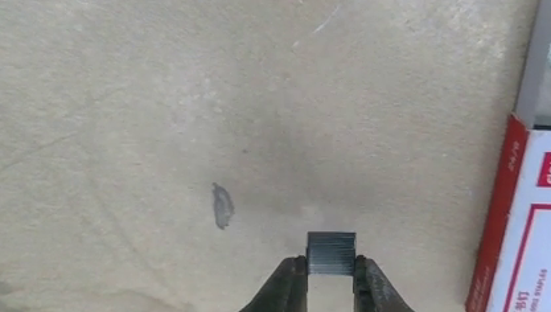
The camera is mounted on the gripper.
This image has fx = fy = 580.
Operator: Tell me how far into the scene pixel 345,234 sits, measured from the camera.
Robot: Pixel 345,234 has a depth from the camera of 15.2 centimetres.
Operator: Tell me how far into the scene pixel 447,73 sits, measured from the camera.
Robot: Pixel 447,73 has a depth from the camera of 14.7 centimetres.
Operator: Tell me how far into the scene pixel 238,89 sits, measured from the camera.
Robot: Pixel 238,89 has a depth from the camera of 15.1 centimetres.
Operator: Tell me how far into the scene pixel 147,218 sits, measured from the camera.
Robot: Pixel 147,218 has a depth from the camera of 16.7 centimetres.
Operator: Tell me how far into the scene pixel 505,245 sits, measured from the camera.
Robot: Pixel 505,245 has a depth from the camera of 15.1 centimetres.
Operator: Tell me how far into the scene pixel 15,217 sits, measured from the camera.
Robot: Pixel 15,217 has a depth from the camera of 16.8 centimetres.
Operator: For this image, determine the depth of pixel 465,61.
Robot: Relative to the camera, pixel 465,61 sits at a depth of 14.6 centimetres.
